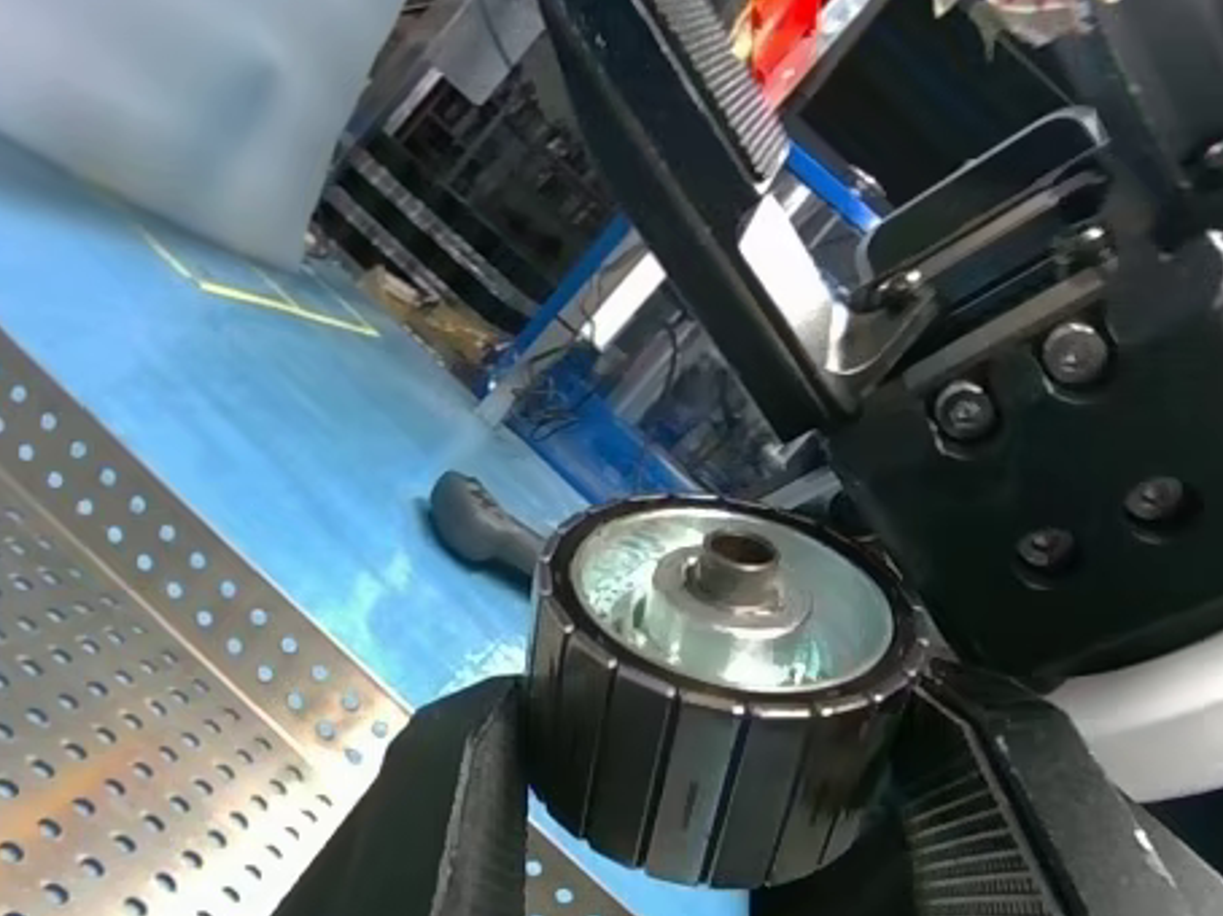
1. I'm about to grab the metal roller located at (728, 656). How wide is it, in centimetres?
3.2 centimetres
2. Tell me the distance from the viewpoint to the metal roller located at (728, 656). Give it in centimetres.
8.8 centimetres or so.
